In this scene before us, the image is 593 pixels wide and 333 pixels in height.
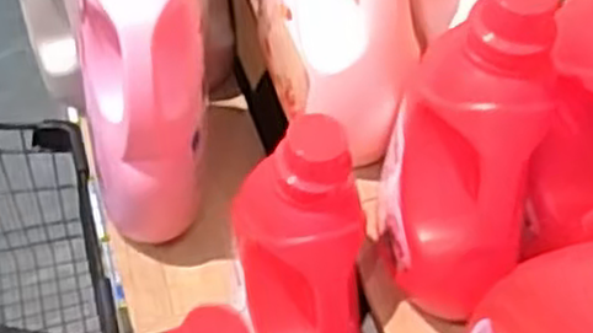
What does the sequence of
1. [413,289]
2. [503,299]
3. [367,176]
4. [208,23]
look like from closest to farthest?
[503,299], [413,289], [367,176], [208,23]

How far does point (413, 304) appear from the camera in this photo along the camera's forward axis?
84.3 centimetres

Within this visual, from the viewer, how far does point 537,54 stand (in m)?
0.639

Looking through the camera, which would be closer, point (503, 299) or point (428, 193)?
point (503, 299)

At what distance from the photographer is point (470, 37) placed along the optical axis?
25.82 inches

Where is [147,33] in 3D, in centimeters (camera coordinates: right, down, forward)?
(-13.0, -11.6, 79.6)

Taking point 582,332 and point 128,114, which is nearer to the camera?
point 582,332

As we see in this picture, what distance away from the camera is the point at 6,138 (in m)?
1.141

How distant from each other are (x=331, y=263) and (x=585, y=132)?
0.747 feet

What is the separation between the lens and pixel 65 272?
1.349 metres

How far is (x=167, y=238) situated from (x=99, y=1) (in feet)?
0.971

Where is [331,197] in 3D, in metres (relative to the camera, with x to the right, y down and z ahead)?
(0.027, 0.024, 0.728)

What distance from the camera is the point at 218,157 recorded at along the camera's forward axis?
3.701ft

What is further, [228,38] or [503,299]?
[228,38]

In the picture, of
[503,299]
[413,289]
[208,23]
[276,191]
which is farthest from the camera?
[208,23]

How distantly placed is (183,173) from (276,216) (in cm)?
19.7

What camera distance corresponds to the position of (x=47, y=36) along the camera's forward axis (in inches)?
42.46

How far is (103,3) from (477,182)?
359 millimetres

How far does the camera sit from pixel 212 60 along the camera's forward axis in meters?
1.149

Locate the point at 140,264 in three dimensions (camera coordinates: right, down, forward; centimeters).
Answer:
(-17.2, 10.8, 101.8)

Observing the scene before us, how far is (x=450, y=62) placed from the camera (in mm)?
675

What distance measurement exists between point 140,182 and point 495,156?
0.383 m

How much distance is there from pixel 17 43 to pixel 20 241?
1175 mm
